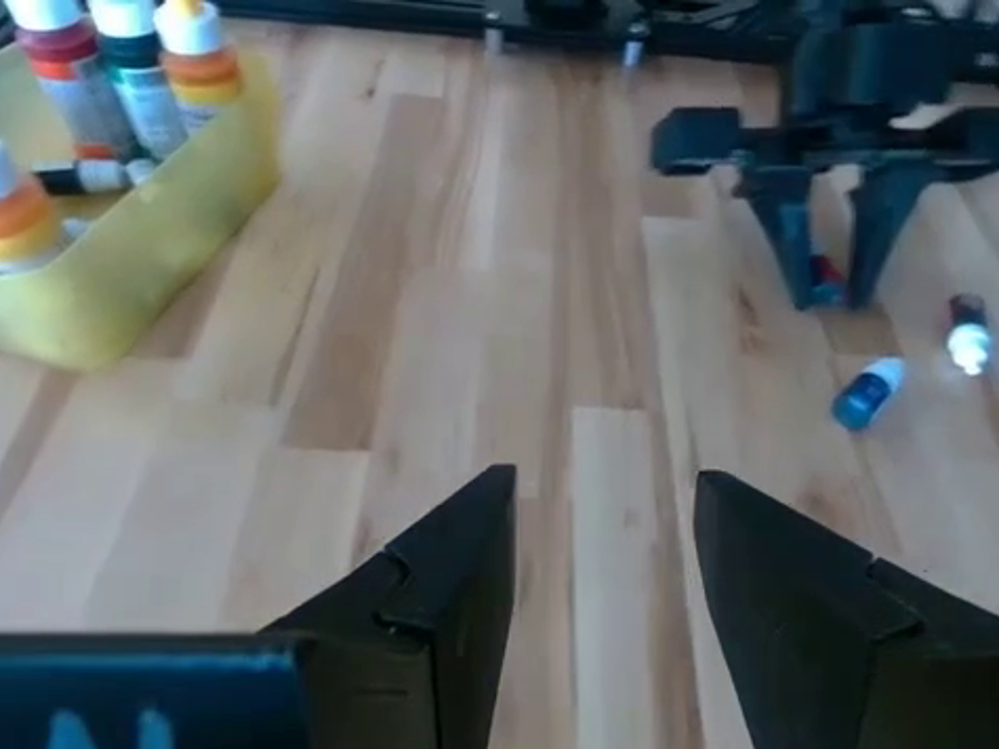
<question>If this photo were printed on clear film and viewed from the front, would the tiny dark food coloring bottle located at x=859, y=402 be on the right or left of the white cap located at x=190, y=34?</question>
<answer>right</answer>
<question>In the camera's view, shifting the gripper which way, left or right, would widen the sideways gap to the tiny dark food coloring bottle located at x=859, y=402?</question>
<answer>left</answer>
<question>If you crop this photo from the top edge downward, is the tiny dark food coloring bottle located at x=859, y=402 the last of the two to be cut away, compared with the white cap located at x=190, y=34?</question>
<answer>yes</answer>
